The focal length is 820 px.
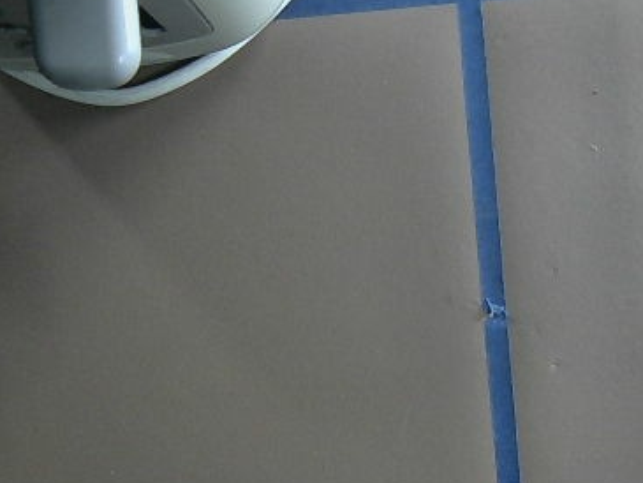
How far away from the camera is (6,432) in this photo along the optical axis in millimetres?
356

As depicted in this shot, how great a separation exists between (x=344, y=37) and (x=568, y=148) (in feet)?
0.340

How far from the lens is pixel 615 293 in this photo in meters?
0.335

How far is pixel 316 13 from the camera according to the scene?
0.348 metres

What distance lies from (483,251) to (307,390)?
9.5 centimetres

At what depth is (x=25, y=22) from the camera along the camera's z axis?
10.22 inches

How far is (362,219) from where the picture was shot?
0.345m

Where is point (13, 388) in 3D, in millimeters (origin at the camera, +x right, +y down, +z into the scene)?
(-131, 63, 356)

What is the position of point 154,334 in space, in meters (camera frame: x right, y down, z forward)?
(-0.071, 0.039, 0.352)

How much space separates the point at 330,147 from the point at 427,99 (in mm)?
45

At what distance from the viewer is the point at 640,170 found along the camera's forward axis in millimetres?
335

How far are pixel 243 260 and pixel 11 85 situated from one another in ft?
0.391

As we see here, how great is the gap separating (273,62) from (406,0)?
0.197 feet

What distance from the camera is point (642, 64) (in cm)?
33.6

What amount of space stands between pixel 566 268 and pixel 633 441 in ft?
0.261

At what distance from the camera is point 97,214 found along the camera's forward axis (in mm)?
354

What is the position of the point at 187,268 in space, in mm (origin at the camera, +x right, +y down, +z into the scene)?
(-56, 12, 351)

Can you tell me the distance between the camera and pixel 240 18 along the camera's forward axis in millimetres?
302
